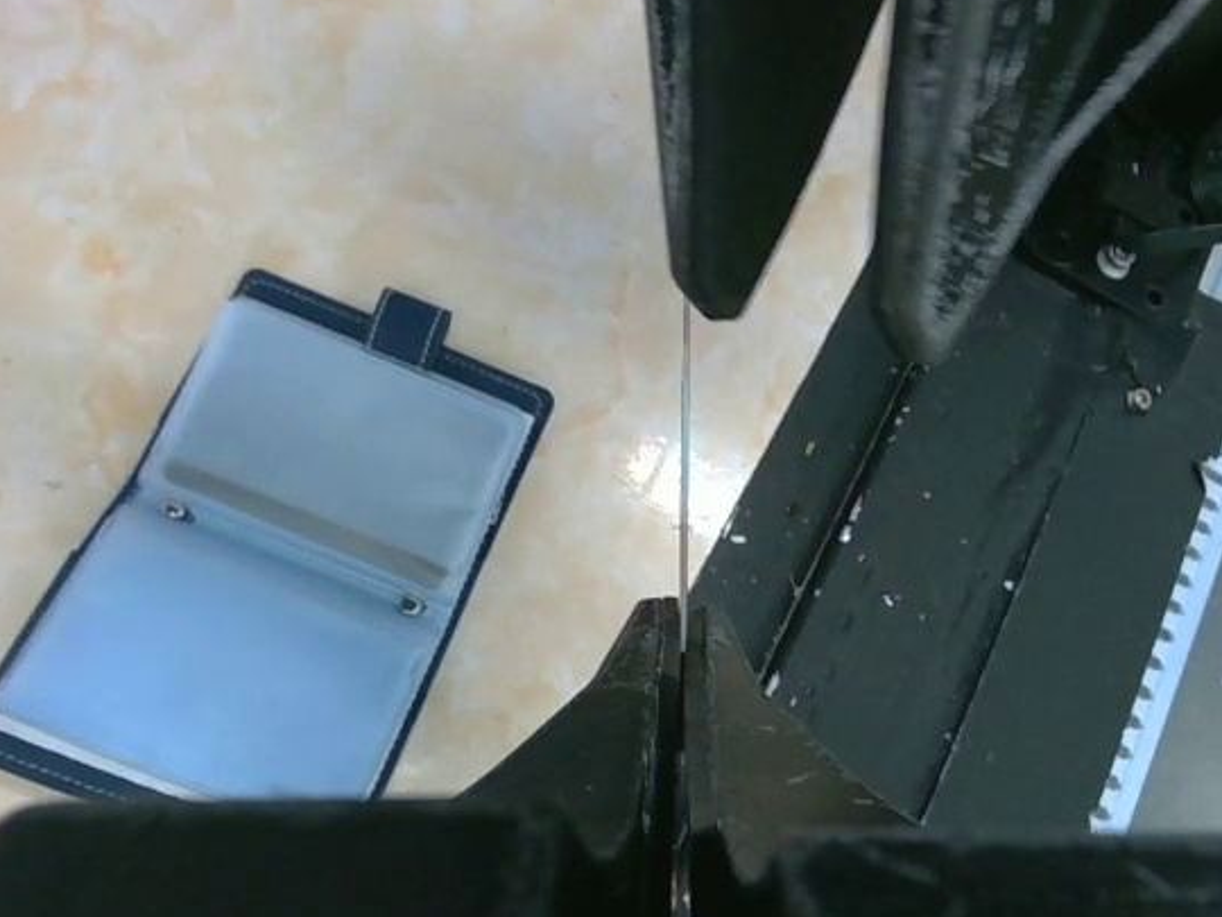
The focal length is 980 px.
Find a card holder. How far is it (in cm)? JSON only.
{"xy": [259, 560], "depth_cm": 27.5}
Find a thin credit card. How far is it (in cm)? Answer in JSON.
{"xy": [682, 463], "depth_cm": 32.0}
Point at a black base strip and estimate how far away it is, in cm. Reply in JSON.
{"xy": [971, 573], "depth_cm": 32.9}
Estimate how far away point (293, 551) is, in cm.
27.8
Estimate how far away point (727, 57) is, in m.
0.105
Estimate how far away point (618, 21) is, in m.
0.352
